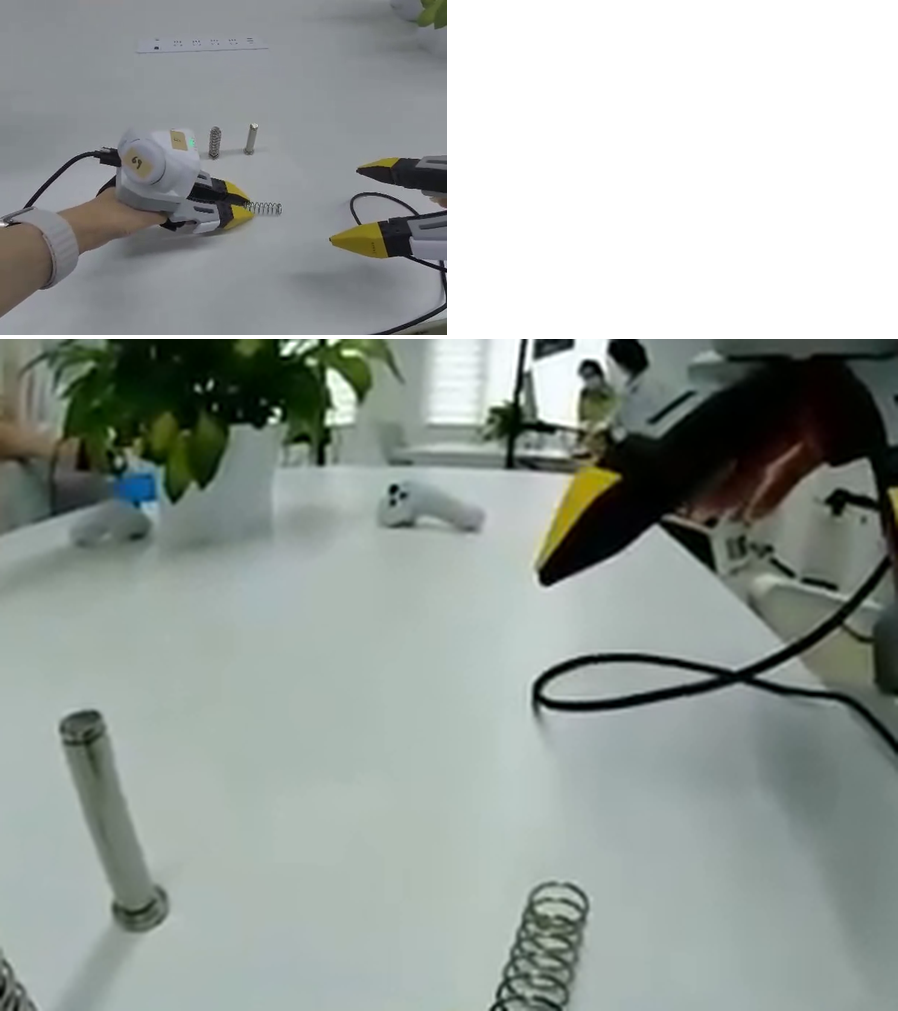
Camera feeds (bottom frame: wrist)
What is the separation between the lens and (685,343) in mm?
4521

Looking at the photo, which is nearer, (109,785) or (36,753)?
(109,785)

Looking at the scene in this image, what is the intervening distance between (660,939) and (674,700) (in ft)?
0.506

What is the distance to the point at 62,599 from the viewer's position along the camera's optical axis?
454 millimetres

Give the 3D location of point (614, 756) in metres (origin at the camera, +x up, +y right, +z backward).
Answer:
(-0.031, 0.062, -0.226)

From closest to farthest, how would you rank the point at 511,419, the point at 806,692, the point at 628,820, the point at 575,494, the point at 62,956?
the point at 62,956 < the point at 628,820 < the point at 575,494 < the point at 806,692 < the point at 511,419

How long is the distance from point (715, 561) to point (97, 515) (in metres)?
2.234

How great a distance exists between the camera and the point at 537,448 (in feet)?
9.834

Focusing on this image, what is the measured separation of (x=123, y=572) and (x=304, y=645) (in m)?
0.313

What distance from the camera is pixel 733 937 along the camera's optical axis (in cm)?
13.7

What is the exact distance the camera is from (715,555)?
2305 millimetres

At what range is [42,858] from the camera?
0.161m

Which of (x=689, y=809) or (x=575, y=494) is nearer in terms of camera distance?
(x=689, y=809)

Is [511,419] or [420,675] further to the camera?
[511,419]

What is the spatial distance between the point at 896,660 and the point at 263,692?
3.710ft

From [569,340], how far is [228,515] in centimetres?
219.8

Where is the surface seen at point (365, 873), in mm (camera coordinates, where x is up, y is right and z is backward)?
(-54, -24, -164)

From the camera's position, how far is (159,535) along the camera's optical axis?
66.2cm

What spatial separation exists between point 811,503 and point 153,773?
4529 millimetres

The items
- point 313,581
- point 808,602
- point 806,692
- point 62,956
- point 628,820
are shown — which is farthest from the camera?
point 808,602

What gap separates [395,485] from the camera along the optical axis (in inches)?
27.63

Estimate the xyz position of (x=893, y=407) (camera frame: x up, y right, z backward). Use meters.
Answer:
(0.095, 0.142, -0.151)

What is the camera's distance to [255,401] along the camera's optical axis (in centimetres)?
57.3
